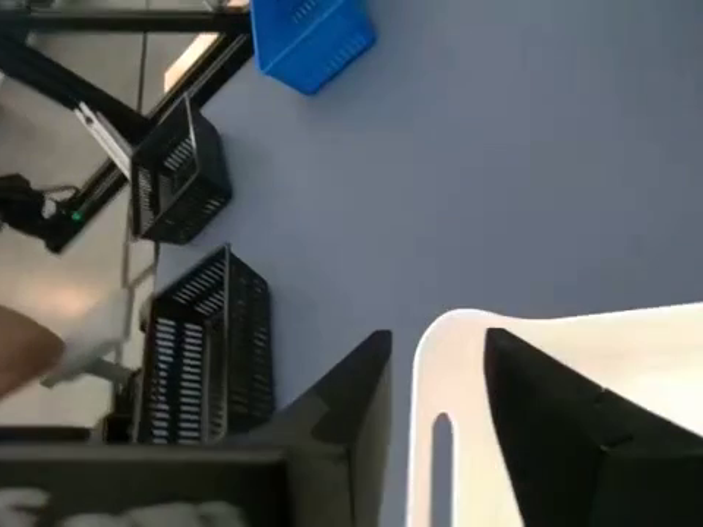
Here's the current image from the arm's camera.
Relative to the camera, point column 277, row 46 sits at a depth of 0.490 metres.
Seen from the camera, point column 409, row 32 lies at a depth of 0.425 metres.
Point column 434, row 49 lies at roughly 0.395 metres from the camera.
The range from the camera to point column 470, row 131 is 0.338 metres.
